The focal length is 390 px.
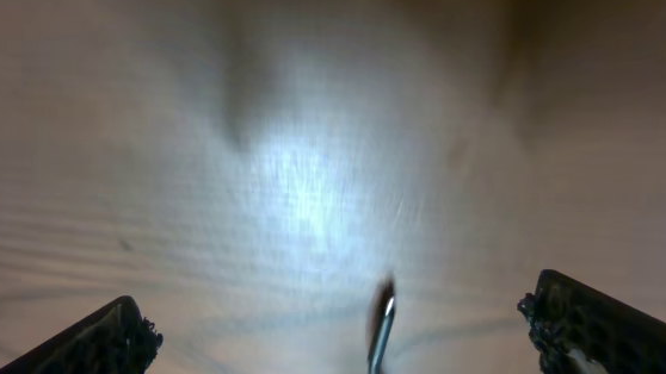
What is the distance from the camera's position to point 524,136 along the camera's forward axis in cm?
12.9

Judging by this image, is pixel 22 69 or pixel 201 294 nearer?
pixel 22 69

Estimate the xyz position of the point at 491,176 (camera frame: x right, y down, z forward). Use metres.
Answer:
(0.055, -0.004, 0.137)

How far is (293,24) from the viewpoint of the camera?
4.47 inches

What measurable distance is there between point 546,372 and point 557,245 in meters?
0.081

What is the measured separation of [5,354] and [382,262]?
0.674ft

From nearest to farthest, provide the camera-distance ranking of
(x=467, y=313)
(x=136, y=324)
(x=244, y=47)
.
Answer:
(x=136, y=324) → (x=244, y=47) → (x=467, y=313)

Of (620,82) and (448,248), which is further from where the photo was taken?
(448,248)

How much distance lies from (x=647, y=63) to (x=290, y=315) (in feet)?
0.524

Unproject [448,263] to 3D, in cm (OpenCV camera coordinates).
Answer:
(4.6, 3.1, 15.7)

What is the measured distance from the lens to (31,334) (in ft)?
0.627

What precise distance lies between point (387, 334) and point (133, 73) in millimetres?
149

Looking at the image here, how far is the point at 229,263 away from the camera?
16.3cm

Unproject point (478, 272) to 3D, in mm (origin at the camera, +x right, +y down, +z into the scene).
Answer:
(59, 35, 159)

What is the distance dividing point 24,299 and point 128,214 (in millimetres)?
81

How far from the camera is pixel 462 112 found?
0.411ft

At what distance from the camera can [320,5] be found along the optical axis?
0.363ft

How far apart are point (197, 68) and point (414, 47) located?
6.8 centimetres

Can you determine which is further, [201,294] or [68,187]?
[201,294]

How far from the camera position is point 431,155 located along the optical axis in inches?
5.25

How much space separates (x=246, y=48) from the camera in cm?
11.8

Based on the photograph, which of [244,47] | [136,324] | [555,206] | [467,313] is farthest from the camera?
[467,313]

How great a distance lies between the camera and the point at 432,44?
4.55 inches
